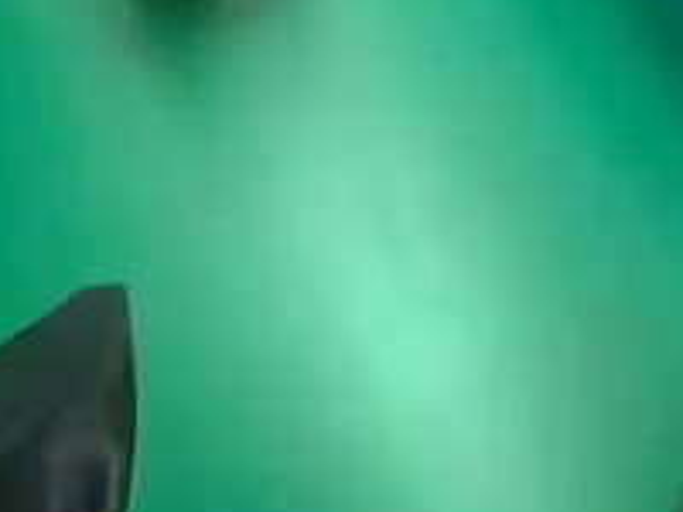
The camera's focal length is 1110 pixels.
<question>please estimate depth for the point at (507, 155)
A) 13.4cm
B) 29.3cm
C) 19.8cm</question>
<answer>B</answer>
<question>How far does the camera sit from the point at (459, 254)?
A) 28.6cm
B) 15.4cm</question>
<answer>A</answer>
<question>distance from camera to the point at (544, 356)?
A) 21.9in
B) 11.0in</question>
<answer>B</answer>
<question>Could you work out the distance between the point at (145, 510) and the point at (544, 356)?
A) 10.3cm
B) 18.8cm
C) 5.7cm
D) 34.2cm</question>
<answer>A</answer>
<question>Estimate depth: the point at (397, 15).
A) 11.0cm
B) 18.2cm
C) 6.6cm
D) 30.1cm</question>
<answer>D</answer>
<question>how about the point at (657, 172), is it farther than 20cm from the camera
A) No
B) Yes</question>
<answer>B</answer>
